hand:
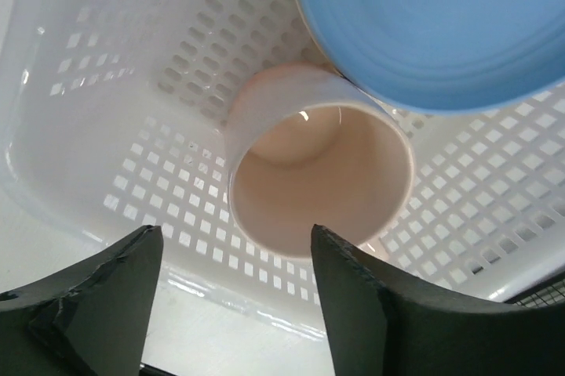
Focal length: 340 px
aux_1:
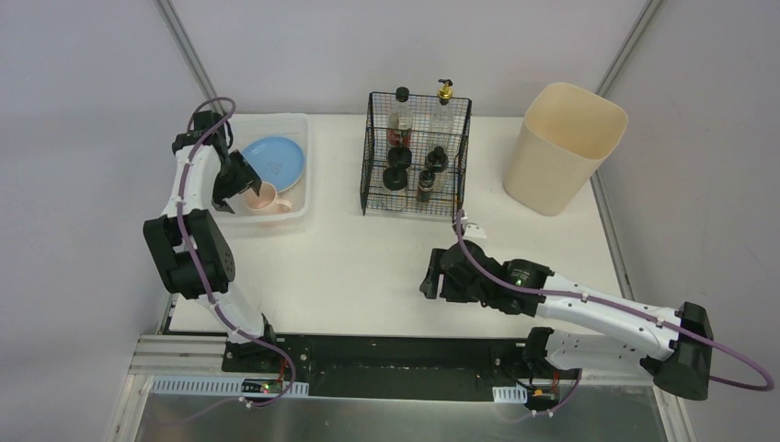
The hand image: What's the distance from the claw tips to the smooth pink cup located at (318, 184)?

~97 millimeters.

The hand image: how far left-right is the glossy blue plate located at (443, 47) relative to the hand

Right by 123 millimeters.

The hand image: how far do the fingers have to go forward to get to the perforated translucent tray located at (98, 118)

~62 millimeters.

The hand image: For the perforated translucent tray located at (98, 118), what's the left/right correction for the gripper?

Left by 73 millimeters.

